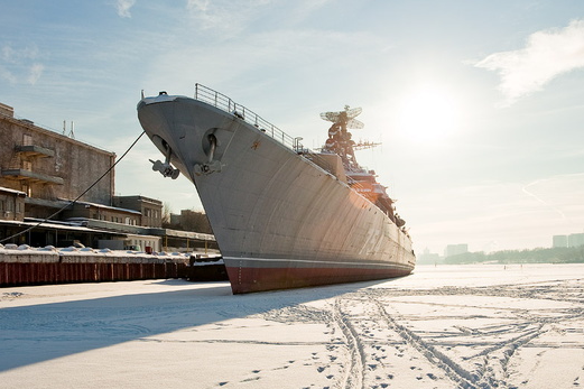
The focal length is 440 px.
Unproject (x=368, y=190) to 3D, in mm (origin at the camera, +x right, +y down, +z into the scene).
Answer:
(4400, -226, 25022)

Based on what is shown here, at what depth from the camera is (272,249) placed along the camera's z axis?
55.7ft

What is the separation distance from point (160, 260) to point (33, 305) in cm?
1823

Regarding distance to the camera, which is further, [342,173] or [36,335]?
[342,173]

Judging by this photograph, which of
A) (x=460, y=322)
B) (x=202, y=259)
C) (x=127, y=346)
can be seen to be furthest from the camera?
(x=202, y=259)

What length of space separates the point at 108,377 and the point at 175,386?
0.89m

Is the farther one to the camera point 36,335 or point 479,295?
point 479,295

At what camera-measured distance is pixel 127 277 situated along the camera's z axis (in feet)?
90.7

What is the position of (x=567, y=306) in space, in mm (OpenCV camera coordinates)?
(7086, 2862, 10468)

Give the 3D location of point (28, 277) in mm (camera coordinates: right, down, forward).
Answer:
(-11843, 3852, 21253)

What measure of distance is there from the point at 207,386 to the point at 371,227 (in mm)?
21950

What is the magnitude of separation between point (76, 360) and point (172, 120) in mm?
9581

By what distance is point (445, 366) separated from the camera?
4.80m

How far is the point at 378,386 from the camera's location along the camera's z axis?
414 cm

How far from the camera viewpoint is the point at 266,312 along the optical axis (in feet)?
33.9

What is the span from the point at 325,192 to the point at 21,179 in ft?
116

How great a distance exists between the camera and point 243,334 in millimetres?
7340

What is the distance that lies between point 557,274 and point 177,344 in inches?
1549

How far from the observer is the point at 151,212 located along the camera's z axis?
52.9 meters

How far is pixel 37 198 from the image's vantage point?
146 feet

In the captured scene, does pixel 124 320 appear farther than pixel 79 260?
No

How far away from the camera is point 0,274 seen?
20092mm

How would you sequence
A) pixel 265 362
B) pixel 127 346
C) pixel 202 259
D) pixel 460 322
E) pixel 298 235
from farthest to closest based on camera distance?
pixel 202 259
pixel 298 235
pixel 460 322
pixel 127 346
pixel 265 362
